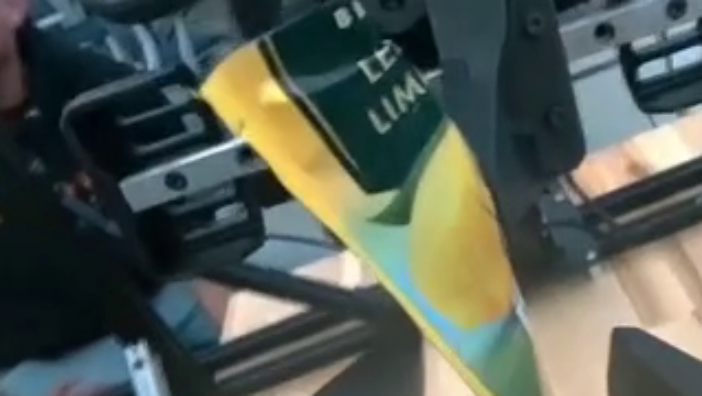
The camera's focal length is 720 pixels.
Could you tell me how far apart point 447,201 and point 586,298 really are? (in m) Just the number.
0.571

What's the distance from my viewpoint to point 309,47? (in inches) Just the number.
3.7

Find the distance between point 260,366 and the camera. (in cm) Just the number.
74.3

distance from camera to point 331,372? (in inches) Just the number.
27.9

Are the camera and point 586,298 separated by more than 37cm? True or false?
True

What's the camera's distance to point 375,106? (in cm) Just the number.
9.8

